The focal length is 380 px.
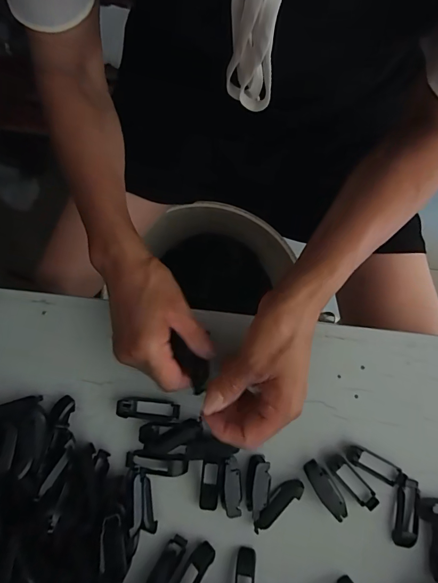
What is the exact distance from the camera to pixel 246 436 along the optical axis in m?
0.290

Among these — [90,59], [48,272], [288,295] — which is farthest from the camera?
[48,272]

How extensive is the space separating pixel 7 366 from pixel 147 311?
0.168 meters

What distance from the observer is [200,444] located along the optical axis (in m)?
0.348

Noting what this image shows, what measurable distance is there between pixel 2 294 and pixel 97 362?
0.364 ft

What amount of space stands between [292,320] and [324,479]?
16.2cm

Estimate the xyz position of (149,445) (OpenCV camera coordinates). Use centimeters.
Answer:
(-6.2, 13.4, 34.5)

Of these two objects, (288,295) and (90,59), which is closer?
(288,295)

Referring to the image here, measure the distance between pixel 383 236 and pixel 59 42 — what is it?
0.324 metres

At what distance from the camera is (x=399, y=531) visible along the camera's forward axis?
0.350m

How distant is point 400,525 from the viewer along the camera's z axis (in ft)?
1.153

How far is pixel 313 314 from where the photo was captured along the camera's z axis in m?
0.284

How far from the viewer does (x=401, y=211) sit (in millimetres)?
309

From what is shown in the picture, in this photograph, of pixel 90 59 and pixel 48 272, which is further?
pixel 48 272

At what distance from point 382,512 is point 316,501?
6.4cm

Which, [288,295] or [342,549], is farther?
[342,549]

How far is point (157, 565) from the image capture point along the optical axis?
1.160ft

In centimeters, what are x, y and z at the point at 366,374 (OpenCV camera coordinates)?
(13.7, 7.6, 36.2)

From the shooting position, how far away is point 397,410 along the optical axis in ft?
1.177

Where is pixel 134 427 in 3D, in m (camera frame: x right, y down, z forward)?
(-0.079, 0.123, 0.357)

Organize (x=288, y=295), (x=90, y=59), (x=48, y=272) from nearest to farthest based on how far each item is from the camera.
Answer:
1. (x=288, y=295)
2. (x=90, y=59)
3. (x=48, y=272)

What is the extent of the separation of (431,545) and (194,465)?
0.220m

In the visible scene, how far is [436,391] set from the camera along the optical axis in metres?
0.358
